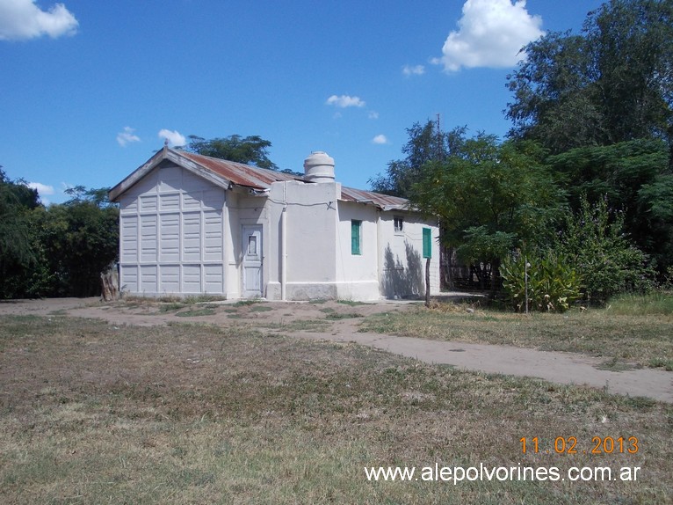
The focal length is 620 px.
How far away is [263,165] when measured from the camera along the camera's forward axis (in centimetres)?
4638

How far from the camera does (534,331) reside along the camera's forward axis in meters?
12.4

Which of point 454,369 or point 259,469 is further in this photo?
point 454,369

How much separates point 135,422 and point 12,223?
18.6m

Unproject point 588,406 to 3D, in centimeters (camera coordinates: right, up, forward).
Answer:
(269, -164, 657)

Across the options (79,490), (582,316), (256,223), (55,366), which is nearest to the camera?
(79,490)

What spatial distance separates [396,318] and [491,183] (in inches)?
211

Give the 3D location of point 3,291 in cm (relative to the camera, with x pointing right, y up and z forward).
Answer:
(-1288, -151, 2384)

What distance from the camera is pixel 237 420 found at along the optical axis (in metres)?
6.22

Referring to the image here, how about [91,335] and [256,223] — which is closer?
[91,335]

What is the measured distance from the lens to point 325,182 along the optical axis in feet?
69.3

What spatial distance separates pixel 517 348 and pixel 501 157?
8888 millimetres

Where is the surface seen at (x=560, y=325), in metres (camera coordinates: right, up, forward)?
(4.76, -1.56, 13.05)

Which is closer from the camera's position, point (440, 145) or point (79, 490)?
point (79, 490)

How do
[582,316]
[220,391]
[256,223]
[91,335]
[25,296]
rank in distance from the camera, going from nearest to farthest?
1. [220,391]
2. [91,335]
3. [582,316]
4. [256,223]
5. [25,296]

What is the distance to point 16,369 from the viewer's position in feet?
28.1

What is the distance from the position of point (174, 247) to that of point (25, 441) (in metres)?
15.2

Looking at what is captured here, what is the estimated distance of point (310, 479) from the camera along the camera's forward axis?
182 inches

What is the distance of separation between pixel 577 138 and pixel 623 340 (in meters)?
16.7

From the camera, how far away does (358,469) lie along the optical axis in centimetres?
480

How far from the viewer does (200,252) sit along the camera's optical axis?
19.8 meters

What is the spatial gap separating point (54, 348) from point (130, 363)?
7.01 feet

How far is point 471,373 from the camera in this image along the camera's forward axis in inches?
323
